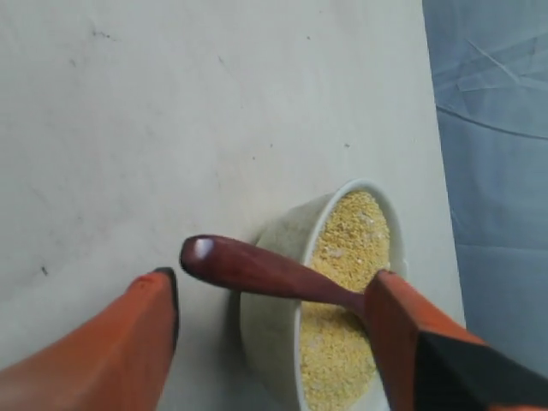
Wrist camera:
end effector tip to the handle located at [229, 263] distance:
1.7 cm.
TCP move to the bowl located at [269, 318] (L/R, U/D, F/B):
0.3 cm left / 3.8 cm down / 4.0 cm forward.
